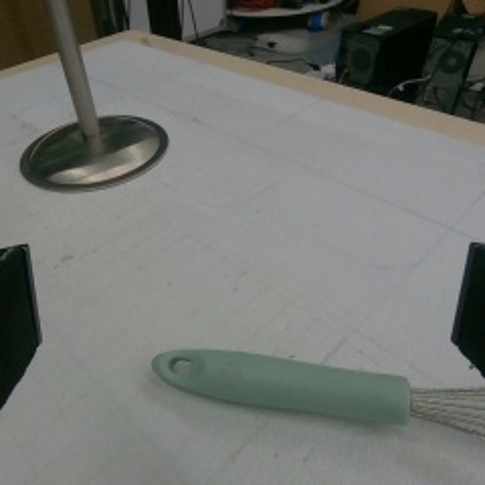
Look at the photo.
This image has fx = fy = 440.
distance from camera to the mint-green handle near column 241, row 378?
The depth is 8.5 in.
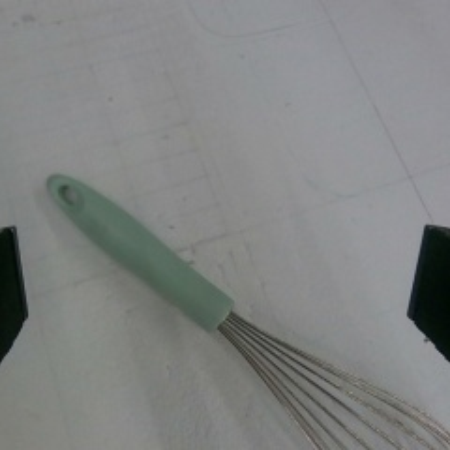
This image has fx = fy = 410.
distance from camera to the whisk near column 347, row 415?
The depth is 8.7 in.
